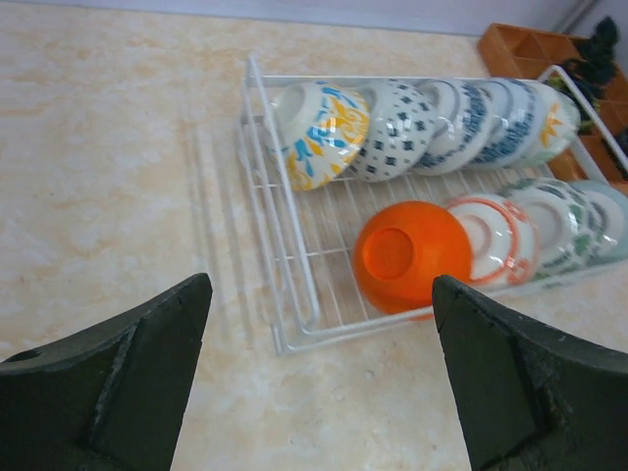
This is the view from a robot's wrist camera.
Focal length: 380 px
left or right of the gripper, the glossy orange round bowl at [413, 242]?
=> right
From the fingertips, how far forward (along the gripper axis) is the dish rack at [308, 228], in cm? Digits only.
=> 21.1
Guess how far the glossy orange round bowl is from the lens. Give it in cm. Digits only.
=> 30.9
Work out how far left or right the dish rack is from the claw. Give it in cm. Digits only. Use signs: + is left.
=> +1.5
